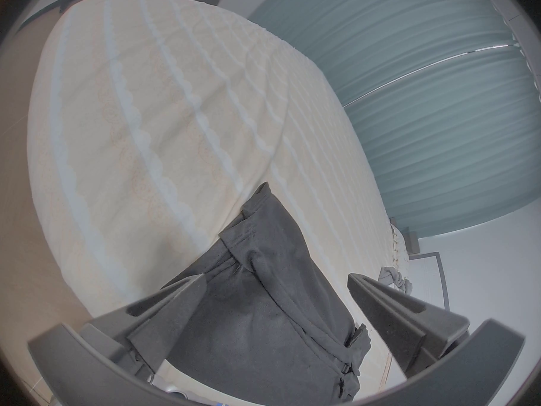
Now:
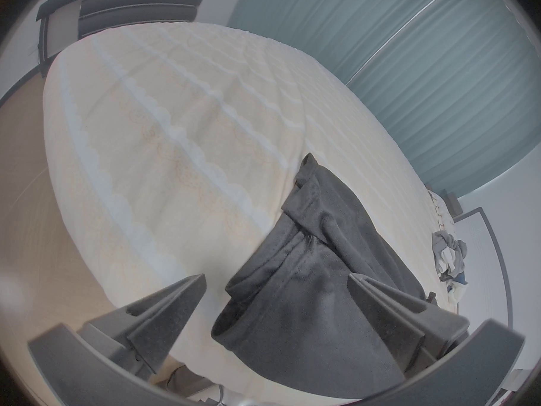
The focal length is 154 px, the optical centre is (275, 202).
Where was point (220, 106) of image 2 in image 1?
[193, 115]
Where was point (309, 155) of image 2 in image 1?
[265, 184]
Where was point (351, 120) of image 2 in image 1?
[332, 147]
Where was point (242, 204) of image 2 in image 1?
[185, 224]
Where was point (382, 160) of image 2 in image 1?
[350, 192]
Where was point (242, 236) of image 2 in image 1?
[178, 253]
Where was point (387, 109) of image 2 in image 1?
[376, 140]
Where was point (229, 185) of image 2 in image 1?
[178, 203]
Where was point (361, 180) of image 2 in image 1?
[318, 211]
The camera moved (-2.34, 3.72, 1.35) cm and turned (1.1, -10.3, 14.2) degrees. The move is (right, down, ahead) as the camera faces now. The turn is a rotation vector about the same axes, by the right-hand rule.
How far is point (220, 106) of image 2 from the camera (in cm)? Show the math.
Same point in image 1: (193, 115)
Lens distortion: too large to triangulate
Depth by eye ~ 15.9 cm
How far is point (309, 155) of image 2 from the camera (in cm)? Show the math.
Same point in image 1: (265, 184)
Lens distortion: small
Without the rotation = (265, 184) rotated by (-1.1, 10.3, -14.2) degrees = (289, 187)
Shift in y = 187 - 155 = 32 px
Pixels from centre = 187 - 202 = -15 px
Depth = (focal length * move down - pixels from centre * move ahead) / shift = (154 * 3.72 - (-15) * 1.35) / 32 = (572.88 - (-20.25)) / 32 = 593.13 / 32 = 18.5 cm
